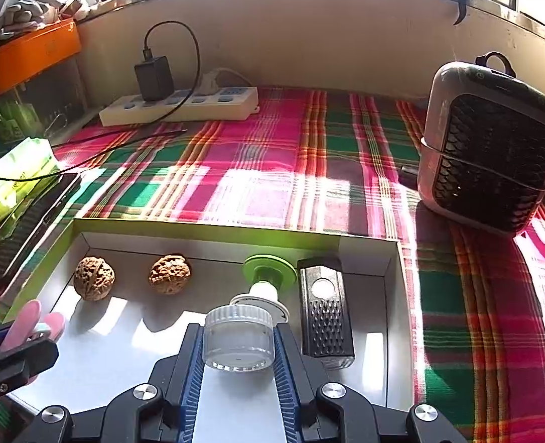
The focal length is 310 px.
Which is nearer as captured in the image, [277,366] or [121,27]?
[277,366]

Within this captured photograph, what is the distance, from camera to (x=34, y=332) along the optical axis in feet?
0.375

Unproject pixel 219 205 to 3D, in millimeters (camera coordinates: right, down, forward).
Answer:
(-46, -14, 266)

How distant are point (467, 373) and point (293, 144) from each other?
0.923ft

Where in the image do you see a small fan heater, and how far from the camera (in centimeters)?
[488,164], 19.1 centimeters

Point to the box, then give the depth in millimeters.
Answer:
(397, 320), 157 millimeters

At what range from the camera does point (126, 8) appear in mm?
424

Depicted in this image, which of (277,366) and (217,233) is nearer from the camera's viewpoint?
(277,366)

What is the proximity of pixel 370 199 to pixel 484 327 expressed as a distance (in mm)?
146

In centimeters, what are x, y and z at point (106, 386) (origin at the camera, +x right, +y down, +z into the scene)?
(-9.8, 9.8, 14.6)

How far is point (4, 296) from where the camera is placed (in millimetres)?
196

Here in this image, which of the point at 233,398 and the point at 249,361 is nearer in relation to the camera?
the point at 249,361

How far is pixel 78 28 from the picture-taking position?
0.440 meters

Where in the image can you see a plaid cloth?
(512, 320)

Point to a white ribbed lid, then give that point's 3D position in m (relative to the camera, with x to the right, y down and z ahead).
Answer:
(239, 314), at (-0.012, 0.033, 0.107)

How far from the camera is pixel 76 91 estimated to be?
19.30 inches

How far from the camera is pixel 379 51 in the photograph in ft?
1.388

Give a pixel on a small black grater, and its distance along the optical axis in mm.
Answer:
(324, 320), 156 mm

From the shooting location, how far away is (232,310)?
10.8 centimetres

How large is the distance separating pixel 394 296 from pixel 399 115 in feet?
1.104

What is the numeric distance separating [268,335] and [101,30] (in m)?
0.632

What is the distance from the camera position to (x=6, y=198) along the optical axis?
27.6 centimetres
